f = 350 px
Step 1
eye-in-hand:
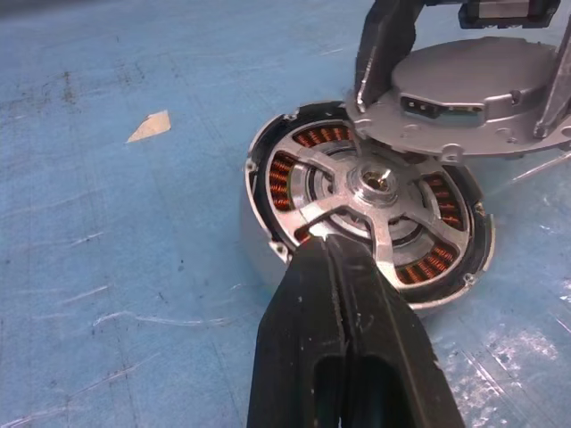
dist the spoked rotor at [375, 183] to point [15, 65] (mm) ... 348
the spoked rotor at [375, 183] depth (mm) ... 138
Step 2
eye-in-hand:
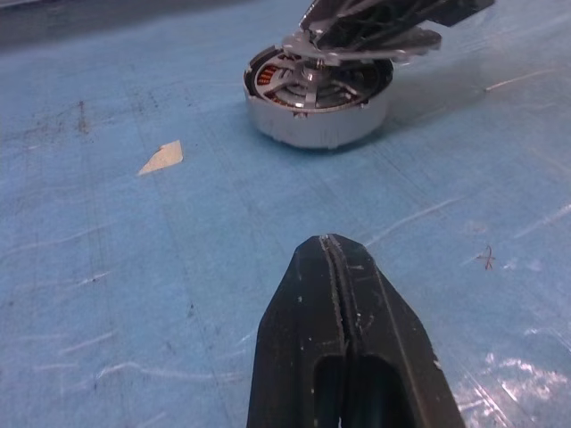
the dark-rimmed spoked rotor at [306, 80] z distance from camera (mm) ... 196
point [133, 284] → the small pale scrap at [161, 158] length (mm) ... 97
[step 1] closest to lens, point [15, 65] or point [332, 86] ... point [332, 86]
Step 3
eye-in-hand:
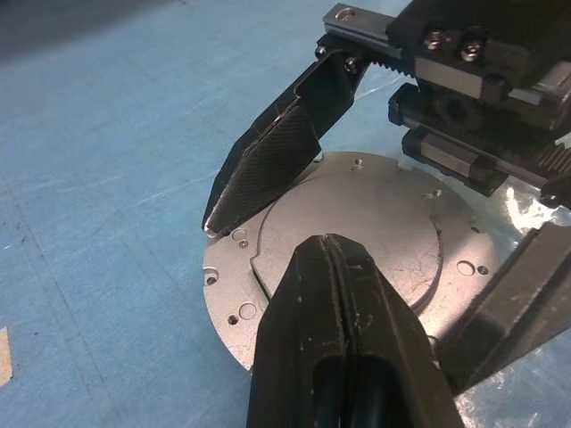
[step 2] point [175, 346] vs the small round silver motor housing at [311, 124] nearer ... point [175, 346]
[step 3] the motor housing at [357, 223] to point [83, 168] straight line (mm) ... 168
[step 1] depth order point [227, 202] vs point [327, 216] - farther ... point [227, 202]
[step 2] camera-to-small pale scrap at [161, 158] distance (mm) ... 225
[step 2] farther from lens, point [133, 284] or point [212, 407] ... point [133, 284]
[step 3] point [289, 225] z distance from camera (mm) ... 119
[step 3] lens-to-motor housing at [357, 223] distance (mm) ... 116
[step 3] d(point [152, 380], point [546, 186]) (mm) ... 137
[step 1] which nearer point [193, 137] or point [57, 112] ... point [193, 137]
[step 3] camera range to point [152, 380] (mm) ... 125
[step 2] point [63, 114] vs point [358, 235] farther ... point [63, 114]
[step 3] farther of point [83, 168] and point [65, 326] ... point [83, 168]
